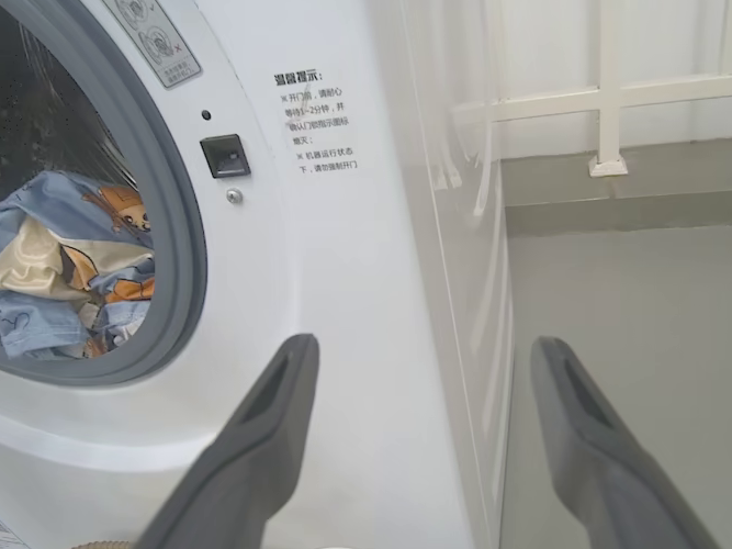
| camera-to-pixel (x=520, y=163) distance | 1.243 meters |
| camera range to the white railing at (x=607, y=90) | 1.057 meters |
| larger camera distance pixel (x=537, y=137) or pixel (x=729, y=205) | Pixel (x=537, y=137) |
